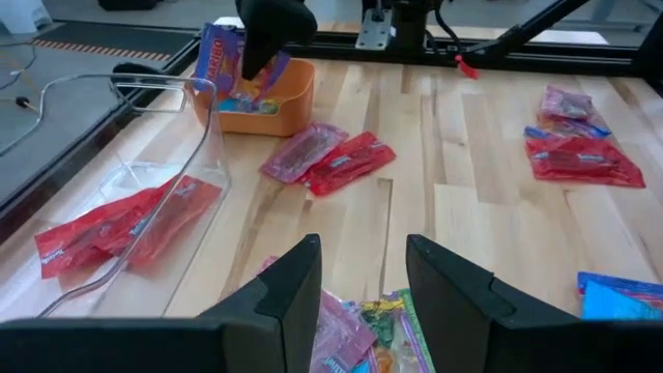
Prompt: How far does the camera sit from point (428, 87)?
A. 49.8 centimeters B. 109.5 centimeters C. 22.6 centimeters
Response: A

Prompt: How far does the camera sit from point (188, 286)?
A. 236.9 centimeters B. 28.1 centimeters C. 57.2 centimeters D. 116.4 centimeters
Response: B

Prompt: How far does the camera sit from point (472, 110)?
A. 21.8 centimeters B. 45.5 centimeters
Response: B

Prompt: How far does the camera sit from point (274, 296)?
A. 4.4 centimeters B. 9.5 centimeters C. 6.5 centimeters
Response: C

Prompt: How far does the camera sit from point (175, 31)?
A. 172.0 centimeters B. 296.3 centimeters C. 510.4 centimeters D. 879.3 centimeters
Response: B

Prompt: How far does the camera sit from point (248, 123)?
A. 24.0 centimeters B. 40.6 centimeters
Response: B

